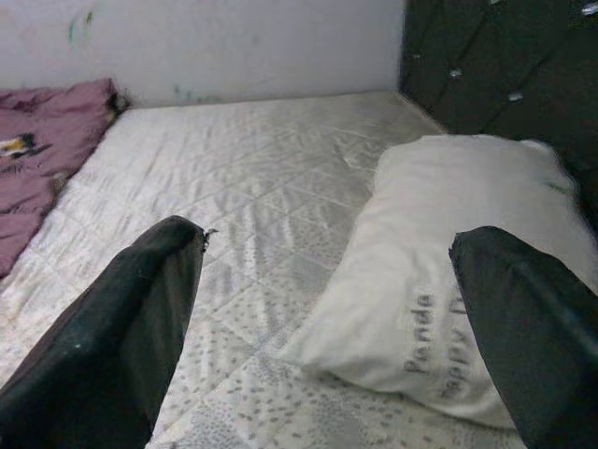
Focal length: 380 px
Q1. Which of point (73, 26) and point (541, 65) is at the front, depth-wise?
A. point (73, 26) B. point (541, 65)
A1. B.

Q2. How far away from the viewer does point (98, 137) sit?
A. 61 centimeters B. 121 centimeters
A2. B.

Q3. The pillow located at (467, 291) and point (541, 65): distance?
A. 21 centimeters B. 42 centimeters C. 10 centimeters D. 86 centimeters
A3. D.

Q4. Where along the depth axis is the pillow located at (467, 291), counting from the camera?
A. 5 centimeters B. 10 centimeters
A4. B.

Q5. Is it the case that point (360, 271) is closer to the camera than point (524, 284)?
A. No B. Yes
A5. A.

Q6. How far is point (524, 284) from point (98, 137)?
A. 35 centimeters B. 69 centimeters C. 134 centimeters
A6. C.

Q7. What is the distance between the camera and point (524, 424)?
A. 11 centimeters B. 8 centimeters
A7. B.

